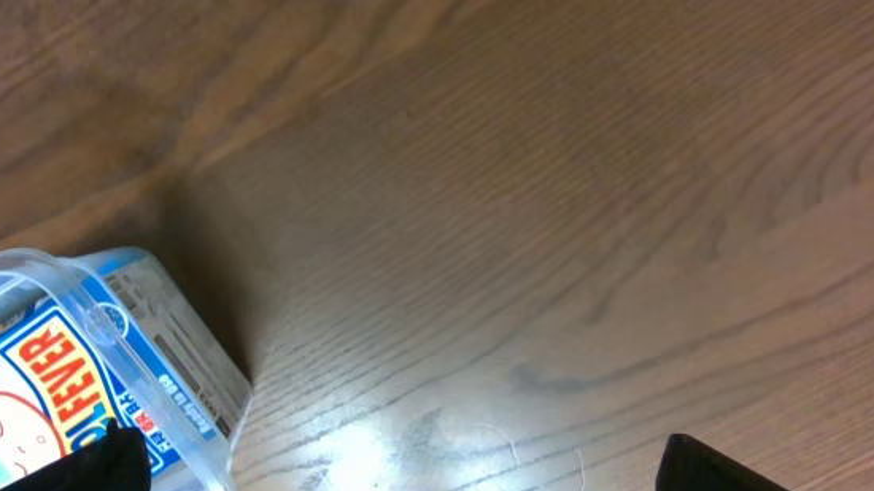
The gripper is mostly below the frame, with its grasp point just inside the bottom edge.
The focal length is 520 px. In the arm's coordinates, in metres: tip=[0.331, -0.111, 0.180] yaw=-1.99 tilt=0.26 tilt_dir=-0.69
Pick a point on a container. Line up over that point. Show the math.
Container: pixel (54, 344)
Where the gripper would land: (379, 284)
Offset right in the picture ≈ -0.145 m
Offset up in the picture ≈ -0.016 m
Picture right, in the arm's axes = (cos(yaw), sin(yaw)) = (cos(-1.99), sin(-1.99)) = (-0.407, -0.913)
Picture up, in the arm's axes = (-sin(yaw), cos(yaw)) = (0.913, -0.407)
Move = offset right × picture right + offset up × picture up = -0.145 × (-0.407, -0.913) + (-0.016) × (0.913, -0.407) = (0.044, 0.139) m
Target = tip + move = (0.331, -0.111) + (0.044, 0.139) = (0.375, 0.028) m
Length of the move = √(0.044² + 0.139²) = 0.146 m
Lined up already (within 0.02 m)? 0.146 ≥ 0.02, so no
